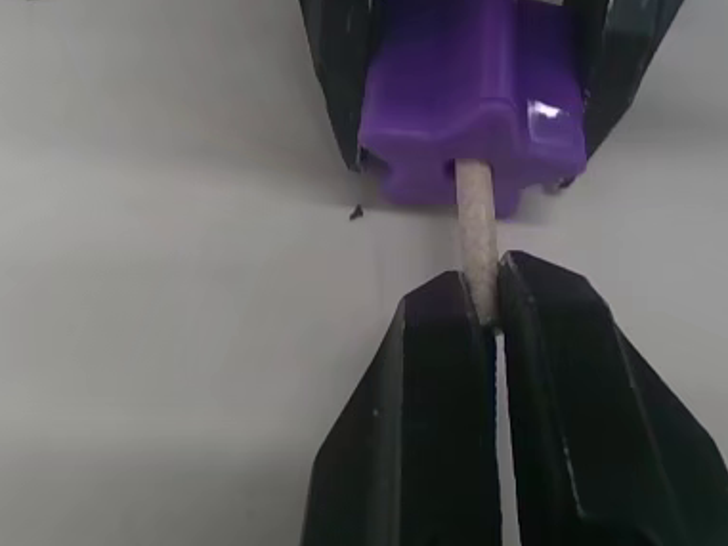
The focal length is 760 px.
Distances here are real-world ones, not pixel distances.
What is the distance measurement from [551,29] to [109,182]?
68 mm

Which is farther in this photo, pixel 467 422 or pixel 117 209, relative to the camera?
pixel 117 209

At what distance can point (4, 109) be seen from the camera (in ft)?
0.389

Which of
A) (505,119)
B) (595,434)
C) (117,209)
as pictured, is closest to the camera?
(595,434)

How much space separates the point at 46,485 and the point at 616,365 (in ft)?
0.229

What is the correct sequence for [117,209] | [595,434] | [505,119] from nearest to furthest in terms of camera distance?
[595,434]
[505,119]
[117,209]

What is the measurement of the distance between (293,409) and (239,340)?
12 millimetres

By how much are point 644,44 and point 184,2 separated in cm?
7.8

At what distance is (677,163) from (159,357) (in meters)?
0.086

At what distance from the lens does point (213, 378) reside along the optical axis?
102 mm

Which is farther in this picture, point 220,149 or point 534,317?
point 220,149

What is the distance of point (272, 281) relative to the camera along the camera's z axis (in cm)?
10.8

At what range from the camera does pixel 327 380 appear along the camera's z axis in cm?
10.3

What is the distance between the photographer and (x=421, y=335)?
7.8 centimetres

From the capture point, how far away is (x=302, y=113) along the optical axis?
120mm

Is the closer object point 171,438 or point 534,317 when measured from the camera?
point 534,317

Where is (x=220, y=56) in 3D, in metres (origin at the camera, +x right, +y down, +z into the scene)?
(-0.024, -0.036, 0.124)

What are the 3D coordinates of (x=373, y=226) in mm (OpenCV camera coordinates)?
(2, -7, 113)

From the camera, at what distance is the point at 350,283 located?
0.356ft

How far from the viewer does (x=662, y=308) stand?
109 mm

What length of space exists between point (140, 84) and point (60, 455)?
58mm

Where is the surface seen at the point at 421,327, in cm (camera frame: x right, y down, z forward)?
(0.6, 0.6, 7.9)

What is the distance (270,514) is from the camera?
96 millimetres
